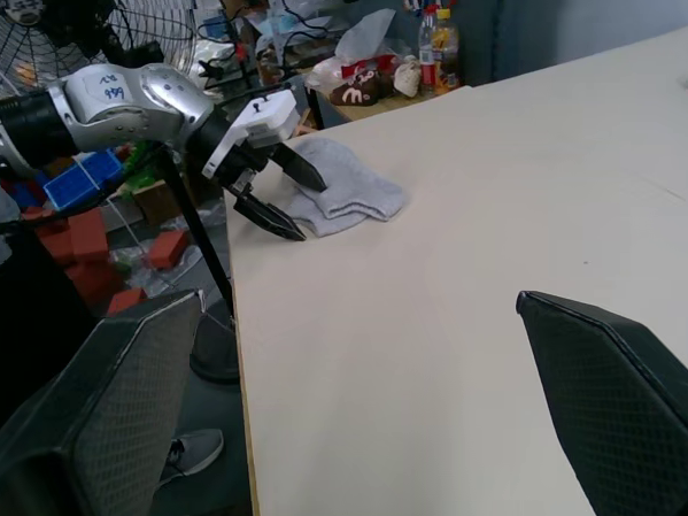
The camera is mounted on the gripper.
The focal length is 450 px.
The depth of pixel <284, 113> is 42 cm.
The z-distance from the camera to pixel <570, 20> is 92 cm.
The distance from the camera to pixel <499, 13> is 96 cm.
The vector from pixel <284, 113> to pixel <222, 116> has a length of 6 cm.
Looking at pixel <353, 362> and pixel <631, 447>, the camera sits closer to pixel <631, 447>.
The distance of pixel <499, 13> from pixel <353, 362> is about 93 cm.
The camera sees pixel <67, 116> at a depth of 36 cm.
